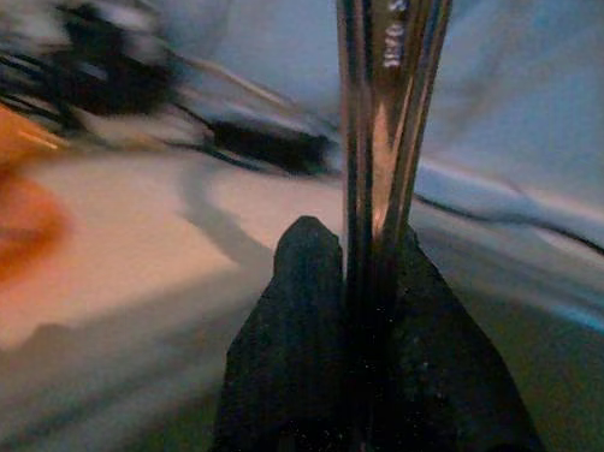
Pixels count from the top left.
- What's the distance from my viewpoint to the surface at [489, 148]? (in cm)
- 39.7 cm.
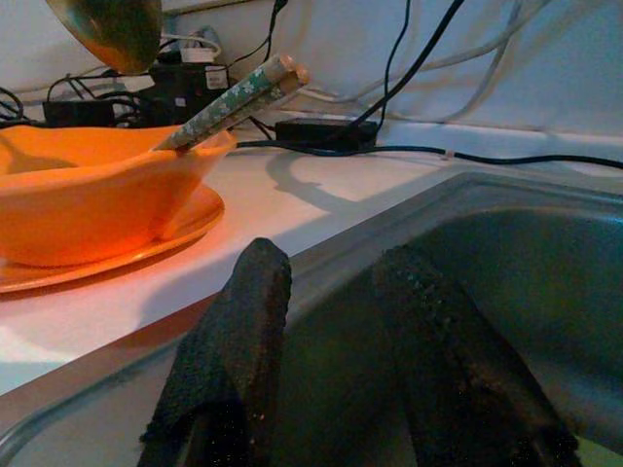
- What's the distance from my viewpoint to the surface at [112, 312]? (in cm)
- 18.7 cm.
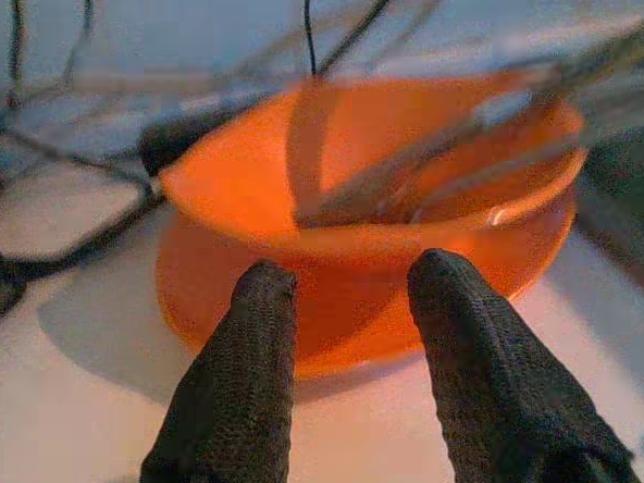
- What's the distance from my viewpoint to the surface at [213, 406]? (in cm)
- 6.0 cm.
